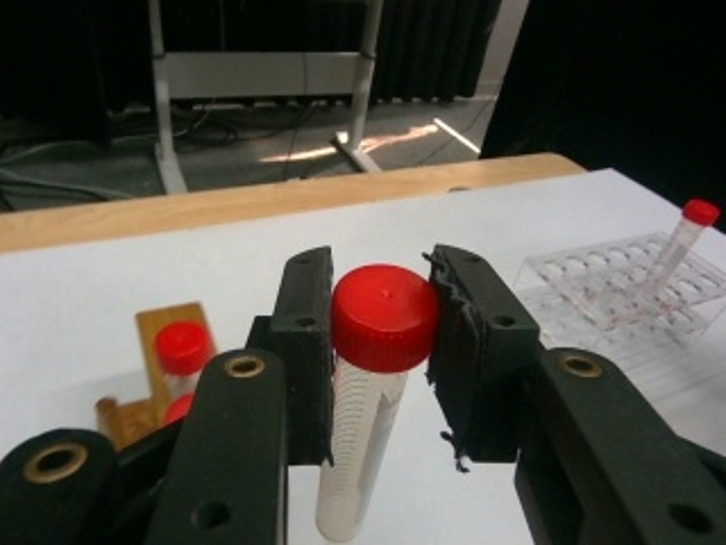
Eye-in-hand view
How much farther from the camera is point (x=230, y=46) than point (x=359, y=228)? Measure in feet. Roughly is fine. 5
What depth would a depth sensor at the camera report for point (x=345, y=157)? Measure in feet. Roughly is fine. 7
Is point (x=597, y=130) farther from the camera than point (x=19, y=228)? yep
